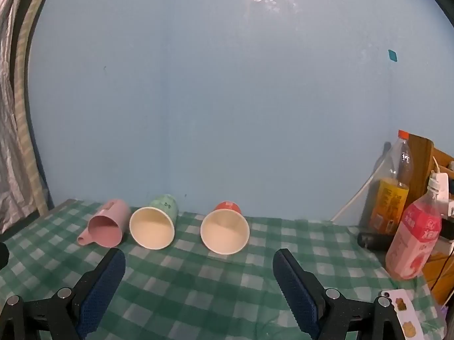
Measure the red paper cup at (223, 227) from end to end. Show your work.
Actual size ≈ 9.1 cm
Edges: (209, 212), (242, 248)
Size in the image = √((242 − 209)² + (248 − 212)²) = 49 px
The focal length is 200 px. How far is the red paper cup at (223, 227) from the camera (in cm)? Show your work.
Depth = focal length × actual size ÷ size in the image = 200 × 9.1 ÷ 49 = 37.1 cm
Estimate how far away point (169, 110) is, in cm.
43.0
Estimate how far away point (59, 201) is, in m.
0.63
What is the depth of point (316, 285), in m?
0.07
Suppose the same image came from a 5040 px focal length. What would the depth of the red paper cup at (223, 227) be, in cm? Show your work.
Depth = focal length × actual size ÷ size in the image = 5040 × 9.1 ÷ 49 = 936.0 cm
